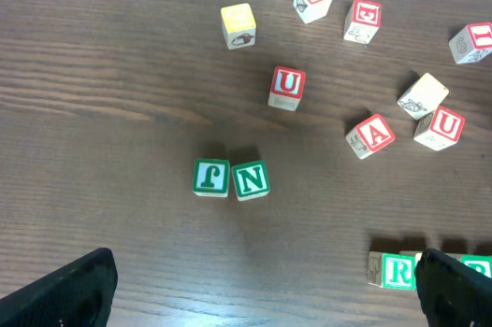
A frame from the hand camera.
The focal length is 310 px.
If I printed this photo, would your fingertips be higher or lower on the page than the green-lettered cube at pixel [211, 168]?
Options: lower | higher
lower
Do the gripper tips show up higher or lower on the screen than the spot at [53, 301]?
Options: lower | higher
higher
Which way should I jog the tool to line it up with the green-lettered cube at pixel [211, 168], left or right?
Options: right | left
left
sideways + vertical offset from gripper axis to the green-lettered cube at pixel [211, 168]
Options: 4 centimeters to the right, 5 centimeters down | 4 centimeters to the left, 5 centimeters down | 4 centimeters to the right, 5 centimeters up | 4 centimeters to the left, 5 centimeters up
4 centimeters to the left, 5 centimeters down
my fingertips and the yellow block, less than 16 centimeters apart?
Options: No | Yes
No
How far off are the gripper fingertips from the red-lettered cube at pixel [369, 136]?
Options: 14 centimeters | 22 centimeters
22 centimeters
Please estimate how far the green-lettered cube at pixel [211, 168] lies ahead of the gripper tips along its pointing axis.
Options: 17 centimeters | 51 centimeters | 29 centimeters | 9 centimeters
17 centimeters
